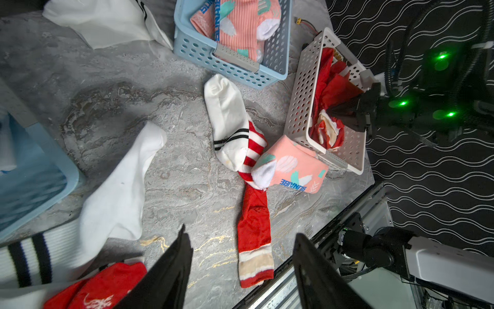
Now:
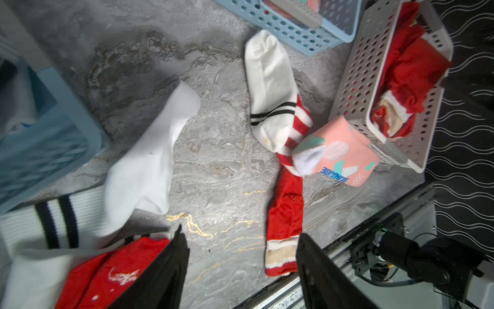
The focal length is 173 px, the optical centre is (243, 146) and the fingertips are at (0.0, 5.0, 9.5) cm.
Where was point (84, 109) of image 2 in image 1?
[61, 152]
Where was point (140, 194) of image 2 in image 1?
[114, 221]
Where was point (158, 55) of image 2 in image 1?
[128, 100]
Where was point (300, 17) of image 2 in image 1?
[242, 65]
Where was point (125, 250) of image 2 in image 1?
[99, 275]
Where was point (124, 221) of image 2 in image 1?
[98, 250]
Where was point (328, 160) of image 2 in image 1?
[284, 173]
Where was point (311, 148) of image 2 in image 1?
[265, 164]
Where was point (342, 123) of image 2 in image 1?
[286, 141]
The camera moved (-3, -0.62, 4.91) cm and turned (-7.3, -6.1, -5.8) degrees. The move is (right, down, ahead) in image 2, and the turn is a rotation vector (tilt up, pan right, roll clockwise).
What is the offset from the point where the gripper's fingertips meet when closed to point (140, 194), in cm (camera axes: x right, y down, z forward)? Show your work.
In image 1: (114, 221)
Lens distortion: small, but non-square pixels can throw off triangulation
Depth: about 19.0 cm
Right of the camera: about -11.3 cm
Down from the camera: about 4.9 cm
Offset = (right, down, depth) - fingertips = (-11.3, 4.9, 19.0) - (0.0, 5.0, 9.5) = (-11.3, -0.1, 9.5) cm
Between the fingers? no
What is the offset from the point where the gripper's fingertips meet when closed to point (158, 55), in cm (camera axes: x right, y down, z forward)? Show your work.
In image 1: (128, 100)
Lens distortion: small, but non-square pixels can throw off triangulation
Depth: about 22.6 cm
Right of the camera: about -11.2 cm
Down from the camera: about -11.2 cm
Offset = (right, down, depth) - fingertips = (-11.2, -11.2, 22.6) - (0.0, 5.0, 9.5) = (-11.2, -16.2, 13.1) cm
Between the fingers? no
